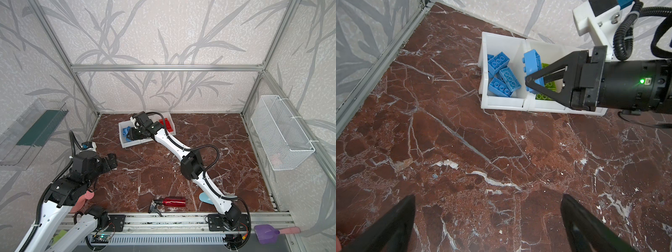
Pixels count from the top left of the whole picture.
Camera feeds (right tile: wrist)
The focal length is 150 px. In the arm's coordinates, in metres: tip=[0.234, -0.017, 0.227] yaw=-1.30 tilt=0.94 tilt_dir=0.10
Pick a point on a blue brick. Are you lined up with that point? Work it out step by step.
Blue brick: pixel (532, 64)
Where the gripper would land if it went straight down: (460, 200)
Offset right in the picture ≈ 0.093 m
Offset up in the picture ≈ 0.191 m
Picture right, in the arm's axes = (cos(yaw), sin(yaw)) = (cos(-1.30), sin(-1.30)) = (0.267, -0.964)
Picture up, in the arm's axes = (-sin(yaw), cos(yaw)) = (0.964, 0.267)
Move = offset right · picture right + offset up · picture up = 0.093 · (0.267, -0.964) + 0.191 · (0.964, 0.267) = (0.209, -0.039) m
Goal = tip + move = (0.234, -0.017) + (0.209, -0.039) = (0.443, -0.056) m
Distance to move = √(0.209² + (-0.039)²) = 0.213 m
Lined up (within 0.02 m)? 0.213 ≥ 0.02, so no
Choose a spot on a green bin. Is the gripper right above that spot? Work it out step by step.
Green bin: pixel (546, 108)
Where the gripper would land if it went straight down: (460, 200)
Offset right in the picture ≈ 0.202 m
Offset up in the picture ≈ 0.198 m
Picture right, in the arm's axes = (cos(yaw), sin(yaw)) = (cos(-1.30), sin(-1.30)) = (0.267, -0.964)
Picture up, in the arm's axes = (-sin(yaw), cos(yaw)) = (0.964, 0.267)
Move = offset right · picture right + offset up · picture up = 0.202 · (0.267, -0.964) + 0.198 · (0.964, 0.267) = (0.245, -0.142) m
Goal = tip + move = (0.234, -0.017) + (0.245, -0.142) = (0.479, -0.159) m
Distance to move = √(0.245² + (-0.142)²) = 0.283 m
Lined up (within 0.02 m)? 0.283 ≥ 0.02, so no
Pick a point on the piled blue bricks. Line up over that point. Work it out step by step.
Piled blue bricks: pixel (500, 77)
Where the gripper would land if it went straight down: (460, 200)
Offset right in the picture ≈ 0.084 m
Offset up in the picture ≈ 0.280 m
Picture right, in the arm's axes = (cos(yaw), sin(yaw)) = (cos(-1.30), sin(-1.30)) = (0.267, -0.964)
Picture up, in the arm's axes = (-sin(yaw), cos(yaw)) = (0.964, 0.267)
Move = offset right · picture right + offset up · picture up = 0.084 · (0.267, -0.964) + 0.280 · (0.964, 0.267) = (0.292, -0.006) m
Goal = tip + move = (0.234, -0.017) + (0.292, -0.006) = (0.526, -0.023) m
Distance to move = √(0.292² + (-0.006)²) = 0.292 m
Lined up already (within 0.02 m)? 0.292 ≥ 0.02, so no
